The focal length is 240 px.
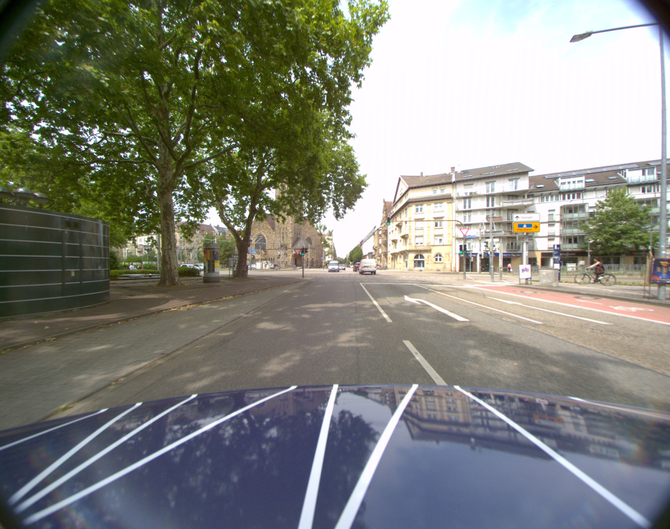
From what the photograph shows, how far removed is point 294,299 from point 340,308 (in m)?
3.40

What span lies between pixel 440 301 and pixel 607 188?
2228 inches

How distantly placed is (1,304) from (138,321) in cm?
257

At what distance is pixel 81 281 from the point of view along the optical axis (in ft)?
22.6

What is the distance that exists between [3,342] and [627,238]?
59.1 m

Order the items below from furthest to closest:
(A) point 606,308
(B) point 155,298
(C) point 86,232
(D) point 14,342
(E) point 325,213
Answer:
(E) point 325,213 → (B) point 155,298 → (A) point 606,308 → (C) point 86,232 → (D) point 14,342

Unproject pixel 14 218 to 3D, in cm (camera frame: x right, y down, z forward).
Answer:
(-774, -116, 566)

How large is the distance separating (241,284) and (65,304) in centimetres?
1019

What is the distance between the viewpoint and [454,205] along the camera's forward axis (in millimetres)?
48490

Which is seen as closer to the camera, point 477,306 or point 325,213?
point 477,306

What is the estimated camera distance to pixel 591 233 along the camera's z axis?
4277 cm

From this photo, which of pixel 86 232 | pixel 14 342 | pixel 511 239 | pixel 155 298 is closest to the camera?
pixel 14 342

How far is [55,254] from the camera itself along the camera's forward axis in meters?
6.28

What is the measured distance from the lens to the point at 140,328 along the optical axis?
6415mm

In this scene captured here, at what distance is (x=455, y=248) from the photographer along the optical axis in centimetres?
4859

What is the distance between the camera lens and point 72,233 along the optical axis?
6.63 meters

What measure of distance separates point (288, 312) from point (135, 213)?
1467 cm

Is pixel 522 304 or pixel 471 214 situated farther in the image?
pixel 471 214

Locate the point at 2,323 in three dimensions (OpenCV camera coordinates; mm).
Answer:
(-7851, 1323, 5536)

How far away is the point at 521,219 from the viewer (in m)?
14.4

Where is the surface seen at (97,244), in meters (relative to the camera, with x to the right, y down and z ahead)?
(-7.56, -0.72, 7.44)

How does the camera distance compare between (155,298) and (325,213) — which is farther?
(325,213)

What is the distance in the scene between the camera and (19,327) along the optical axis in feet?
18.6
